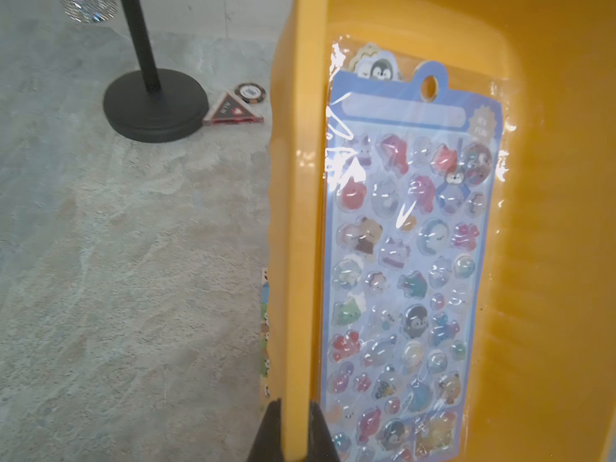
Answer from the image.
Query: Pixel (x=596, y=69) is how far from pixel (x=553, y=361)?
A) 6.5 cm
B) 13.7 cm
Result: B
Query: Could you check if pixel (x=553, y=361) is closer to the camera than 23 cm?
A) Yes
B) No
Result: A
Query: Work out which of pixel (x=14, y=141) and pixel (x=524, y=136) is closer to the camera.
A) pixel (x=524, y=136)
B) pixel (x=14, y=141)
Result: A
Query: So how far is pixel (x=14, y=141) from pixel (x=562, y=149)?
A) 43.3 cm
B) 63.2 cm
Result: A
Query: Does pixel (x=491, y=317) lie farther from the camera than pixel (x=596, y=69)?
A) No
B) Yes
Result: B
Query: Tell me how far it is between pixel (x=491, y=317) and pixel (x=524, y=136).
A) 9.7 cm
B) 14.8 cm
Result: A
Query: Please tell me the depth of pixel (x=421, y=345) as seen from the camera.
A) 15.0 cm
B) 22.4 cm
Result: A
